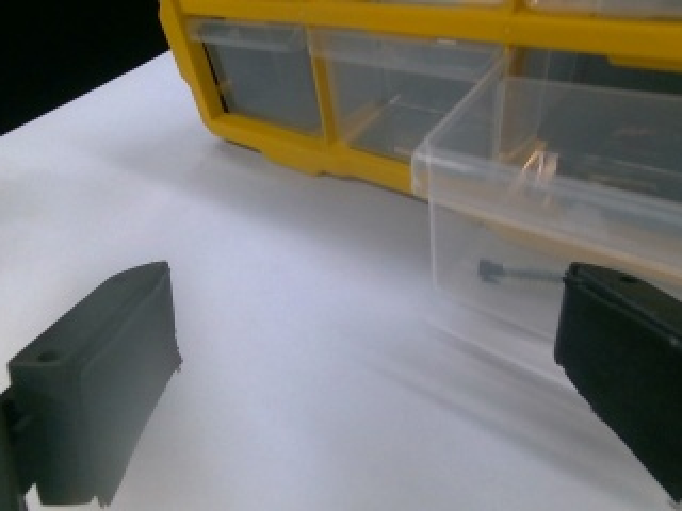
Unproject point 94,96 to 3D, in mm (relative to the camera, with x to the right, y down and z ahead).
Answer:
(-288, -186, 528)

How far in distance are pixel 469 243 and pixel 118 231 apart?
257 millimetres

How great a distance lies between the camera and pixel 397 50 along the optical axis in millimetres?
240

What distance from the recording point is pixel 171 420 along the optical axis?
0.709 ft

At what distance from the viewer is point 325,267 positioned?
27.5 centimetres

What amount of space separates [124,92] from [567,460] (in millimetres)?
548

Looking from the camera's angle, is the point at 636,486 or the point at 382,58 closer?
the point at 636,486

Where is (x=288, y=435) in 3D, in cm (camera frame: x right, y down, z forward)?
(-2.3, 8.0, 20.4)

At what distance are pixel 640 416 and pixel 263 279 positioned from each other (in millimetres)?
220

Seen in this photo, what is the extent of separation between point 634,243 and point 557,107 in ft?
0.29

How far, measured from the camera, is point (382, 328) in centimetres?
23.8

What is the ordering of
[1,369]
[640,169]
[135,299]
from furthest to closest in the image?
[1,369]
[640,169]
[135,299]

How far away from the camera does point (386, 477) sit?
185 mm

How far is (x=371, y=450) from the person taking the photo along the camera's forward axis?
0.636ft

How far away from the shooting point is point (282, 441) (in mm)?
202

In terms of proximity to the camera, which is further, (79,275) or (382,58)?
(79,275)

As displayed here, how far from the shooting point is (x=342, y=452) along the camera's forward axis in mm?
195

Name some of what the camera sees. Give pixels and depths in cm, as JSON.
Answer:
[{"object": "small dark screw", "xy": [504, 273], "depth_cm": 18.5}]
